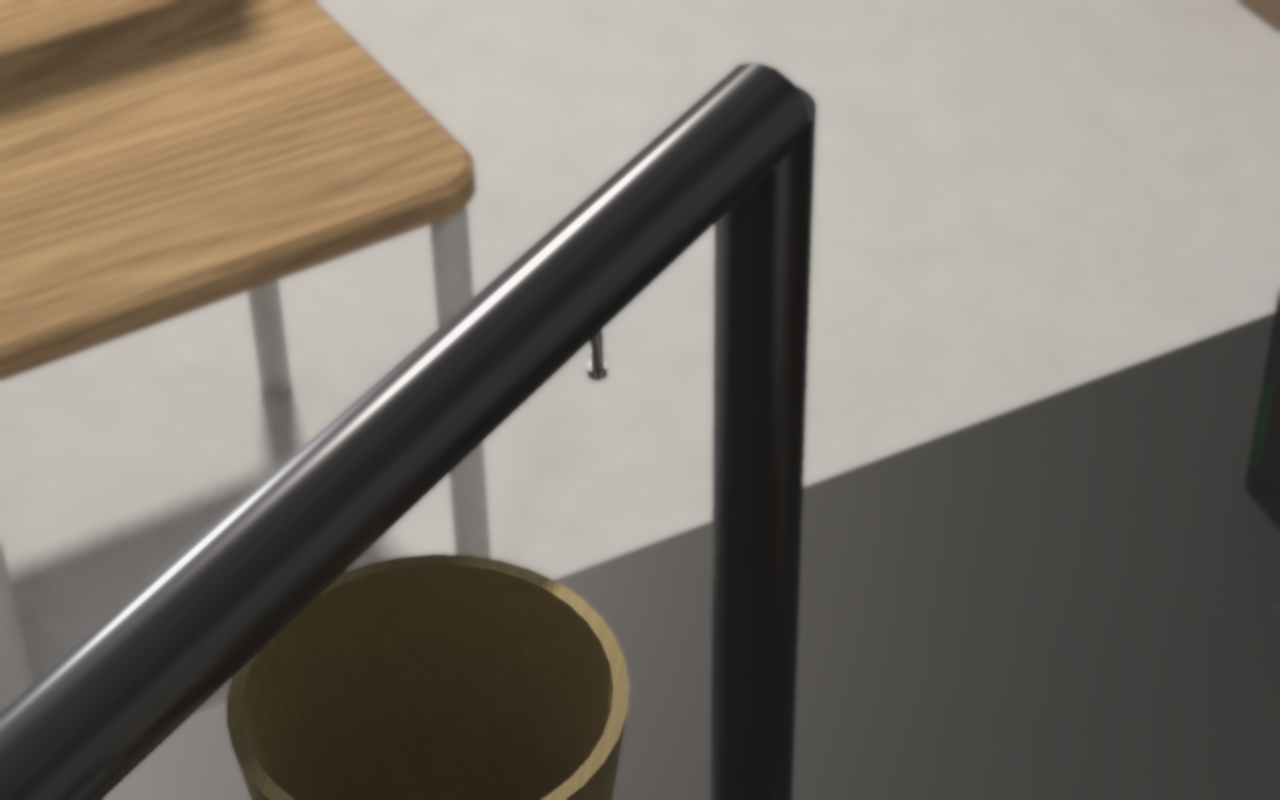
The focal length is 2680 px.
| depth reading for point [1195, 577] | 94cm. |
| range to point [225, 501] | 233cm. |
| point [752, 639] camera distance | 72cm. |
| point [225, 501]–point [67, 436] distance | 18cm. |
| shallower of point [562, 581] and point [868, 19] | Point [562, 581]. |
